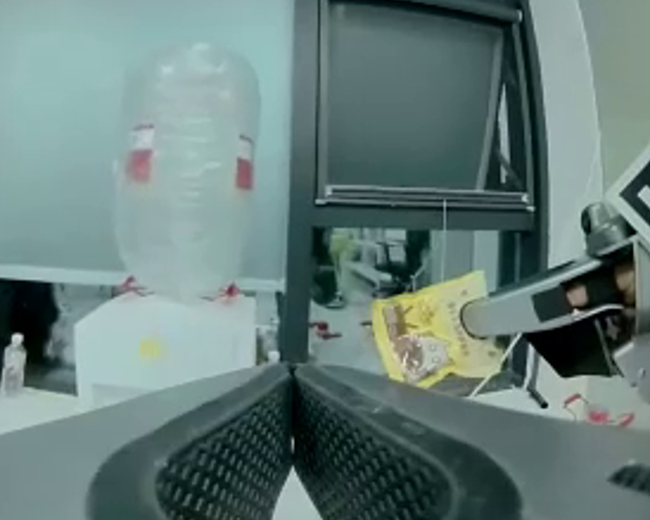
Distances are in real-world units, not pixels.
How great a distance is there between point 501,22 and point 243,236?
57.93 inches

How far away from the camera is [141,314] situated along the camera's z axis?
1.973 feet

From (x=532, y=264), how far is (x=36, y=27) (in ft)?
7.412

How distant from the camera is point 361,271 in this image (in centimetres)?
137.7

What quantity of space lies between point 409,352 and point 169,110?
21.10 inches

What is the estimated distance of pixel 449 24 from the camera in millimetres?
1303

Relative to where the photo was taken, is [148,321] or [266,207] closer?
[148,321]

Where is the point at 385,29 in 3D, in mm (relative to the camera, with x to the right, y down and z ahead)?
(263, -912, 1251)

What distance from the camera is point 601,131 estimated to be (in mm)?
1033

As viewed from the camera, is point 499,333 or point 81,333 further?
point 81,333

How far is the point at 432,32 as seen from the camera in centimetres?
129.4

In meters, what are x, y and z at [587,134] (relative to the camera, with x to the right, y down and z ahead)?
(0.945, -0.408, 1.091)

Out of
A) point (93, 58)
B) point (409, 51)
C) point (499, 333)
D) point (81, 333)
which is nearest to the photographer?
point (499, 333)

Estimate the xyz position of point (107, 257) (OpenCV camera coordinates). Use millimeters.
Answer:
(-778, 12, 1164)

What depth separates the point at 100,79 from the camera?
1.068 m

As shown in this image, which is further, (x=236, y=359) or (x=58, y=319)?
(x=58, y=319)

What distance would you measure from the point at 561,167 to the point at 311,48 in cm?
104.6

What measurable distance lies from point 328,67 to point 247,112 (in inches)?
27.32

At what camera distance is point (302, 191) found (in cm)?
115.8

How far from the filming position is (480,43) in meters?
1.347

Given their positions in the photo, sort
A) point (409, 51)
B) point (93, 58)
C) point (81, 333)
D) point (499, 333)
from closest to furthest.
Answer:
point (499, 333), point (81, 333), point (93, 58), point (409, 51)

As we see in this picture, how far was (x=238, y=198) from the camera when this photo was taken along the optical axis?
0.655 metres

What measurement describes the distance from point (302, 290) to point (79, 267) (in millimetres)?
822
